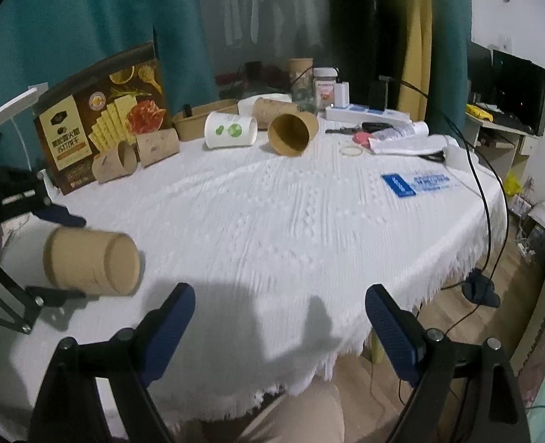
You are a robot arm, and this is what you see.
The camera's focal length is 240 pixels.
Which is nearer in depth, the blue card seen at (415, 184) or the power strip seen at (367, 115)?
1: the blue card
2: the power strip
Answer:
1
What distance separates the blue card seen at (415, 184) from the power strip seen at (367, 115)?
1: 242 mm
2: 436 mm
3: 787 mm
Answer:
1
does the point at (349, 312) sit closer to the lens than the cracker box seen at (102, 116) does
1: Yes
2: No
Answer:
1
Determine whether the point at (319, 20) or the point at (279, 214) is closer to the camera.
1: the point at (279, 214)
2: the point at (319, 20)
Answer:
1
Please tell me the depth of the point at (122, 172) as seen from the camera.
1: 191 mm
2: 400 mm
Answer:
2
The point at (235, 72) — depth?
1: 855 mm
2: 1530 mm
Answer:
1
